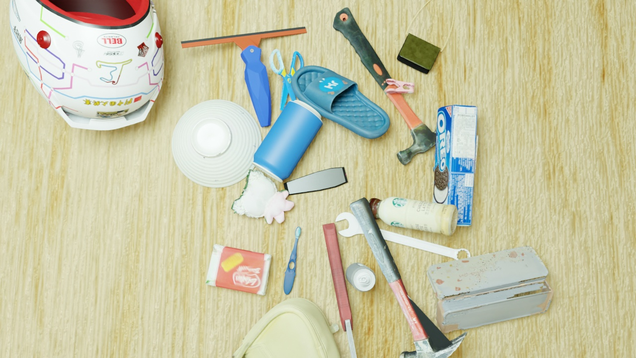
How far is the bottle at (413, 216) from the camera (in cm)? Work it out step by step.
Edges: (370, 208), (457, 220)
Actual size ≈ 16.2 cm
Size in the image = √((457 − 370)² + (220 − 208)²) = 88 px
Focal length ≈ 460 px
Depth = focal length × actual size ÷ size in the image = 460 × 16.2 ÷ 88 = 84.7 cm
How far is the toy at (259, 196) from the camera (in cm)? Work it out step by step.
Edges: (246, 181), (294, 206)
Actual size ≈ 10.4 cm
Size in the image = √((294 − 246)² + (206 − 181)²) = 54 px
Depth = focal length × actual size ÷ size in the image = 460 × 10.4 ÷ 54 = 88.6 cm
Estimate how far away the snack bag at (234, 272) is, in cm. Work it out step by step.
Edges: (209, 264), (268, 275)
Actual size ≈ 11.4 cm
Size in the image = √((268 − 209)² + (275 − 264)²) = 60 px
Depth = focal length × actual size ÷ size in the image = 460 × 11.4 ÷ 60 = 87.4 cm
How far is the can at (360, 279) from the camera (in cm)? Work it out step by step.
Edges: (346, 277), (375, 277)
Actual size ≈ 5.4 cm
Size in the image = 375 − 346 = 29 px
Depth = focal length × actual size ÷ size in the image = 460 × 5.4 ÷ 29 = 85.7 cm
